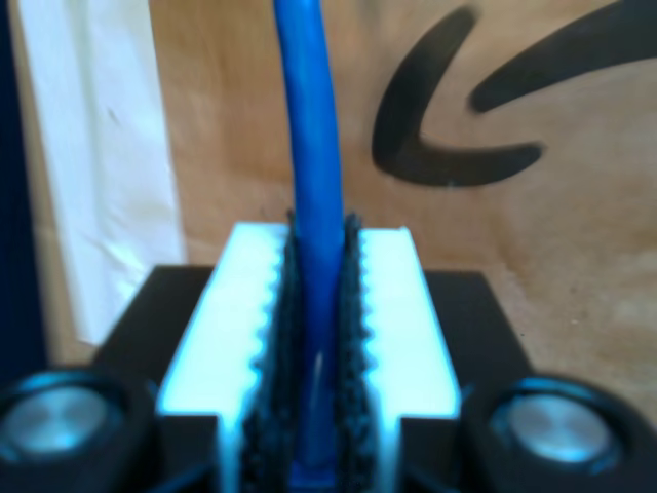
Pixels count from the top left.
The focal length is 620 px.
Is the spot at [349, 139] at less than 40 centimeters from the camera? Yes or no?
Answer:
Yes.
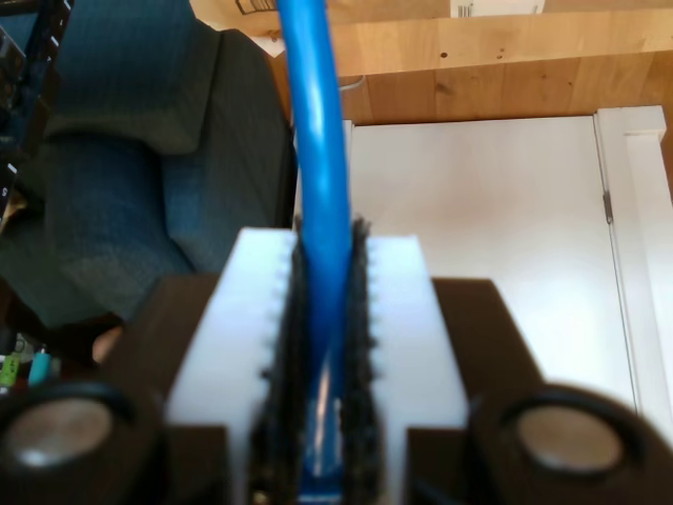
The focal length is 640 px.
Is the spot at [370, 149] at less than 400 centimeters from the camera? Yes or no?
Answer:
Yes.
